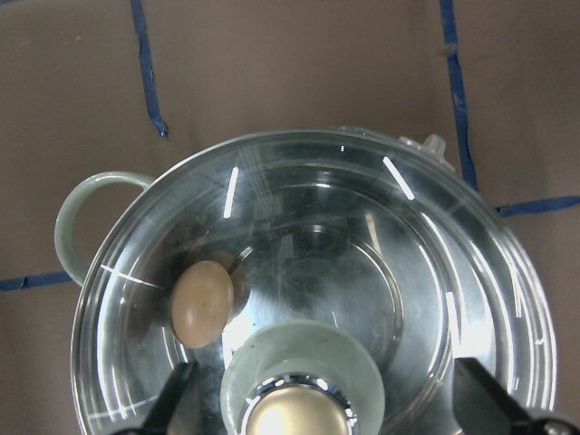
Input: What horizontal direction, left or right, takes the lid at (343,228) to the brown egg at (202,296) in this picture?
Output: Left
Input: Would you say the brown egg at (202,296) is wider than 23 millimeters? Return a boolean.
Output: True
Input: The lid at (343,228) won't move. To reach it, does the brown egg at (202,296) go up or down in the image?
Output: Up
